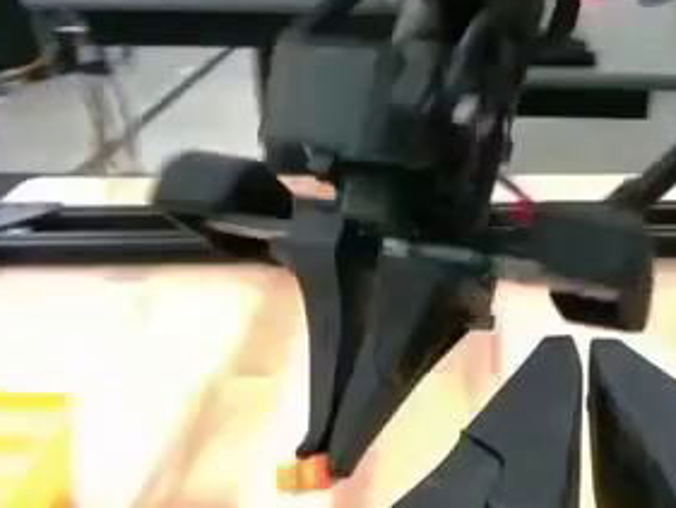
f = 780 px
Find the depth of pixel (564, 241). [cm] 24.1 cm
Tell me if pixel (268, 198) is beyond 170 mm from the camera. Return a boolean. true
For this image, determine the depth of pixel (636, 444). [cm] 7.4 cm
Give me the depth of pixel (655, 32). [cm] 102.6 cm
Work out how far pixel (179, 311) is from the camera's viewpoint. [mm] 603 mm
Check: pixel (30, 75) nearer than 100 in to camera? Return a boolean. false
